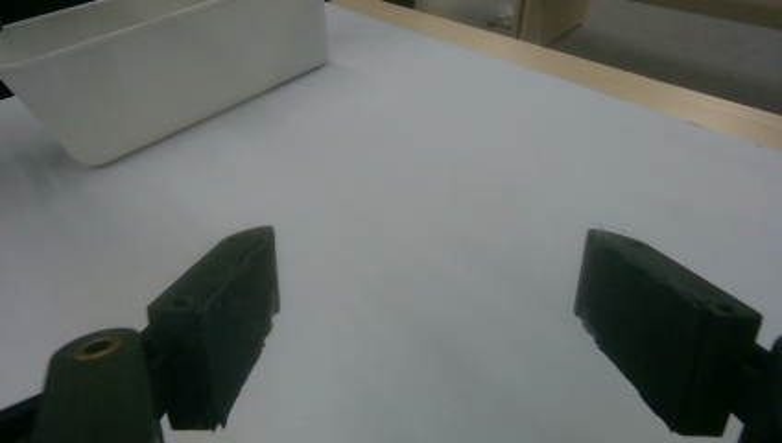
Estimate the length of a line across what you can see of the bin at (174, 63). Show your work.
True span ≈ 26.1 cm
Edges: (24, 102), (325, 20)
Apparent span = √((325 - 24)² + (102 - 20)²) = 312 px
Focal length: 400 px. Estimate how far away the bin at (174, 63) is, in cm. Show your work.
Depth = focal length · true span / apparent span = 400 · 26.1 / 312 = 33.5 cm
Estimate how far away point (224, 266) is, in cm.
7.7
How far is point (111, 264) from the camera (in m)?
0.265
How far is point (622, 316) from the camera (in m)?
0.081
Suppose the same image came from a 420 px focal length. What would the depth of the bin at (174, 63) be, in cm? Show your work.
Depth = focal length · true span / apparent span = 420 · 26.1 / 312 = 35.1 cm
